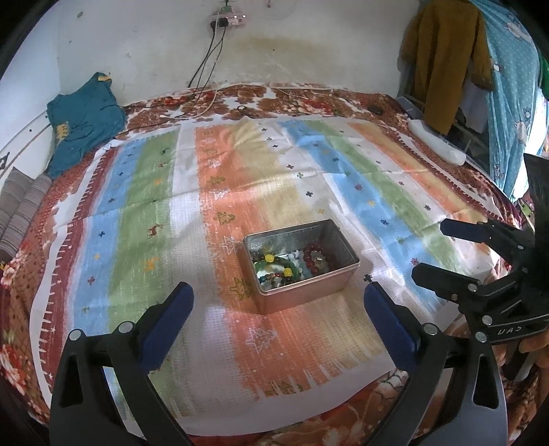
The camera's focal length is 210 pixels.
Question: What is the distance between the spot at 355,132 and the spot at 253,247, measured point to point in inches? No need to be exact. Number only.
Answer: 29

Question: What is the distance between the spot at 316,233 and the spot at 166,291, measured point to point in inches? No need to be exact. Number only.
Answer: 10

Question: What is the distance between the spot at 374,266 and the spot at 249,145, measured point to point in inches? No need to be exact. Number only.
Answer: 19

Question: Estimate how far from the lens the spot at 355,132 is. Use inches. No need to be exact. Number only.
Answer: 31

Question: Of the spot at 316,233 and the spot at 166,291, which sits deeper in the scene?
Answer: spot at 316,233

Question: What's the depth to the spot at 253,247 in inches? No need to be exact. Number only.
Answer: 12

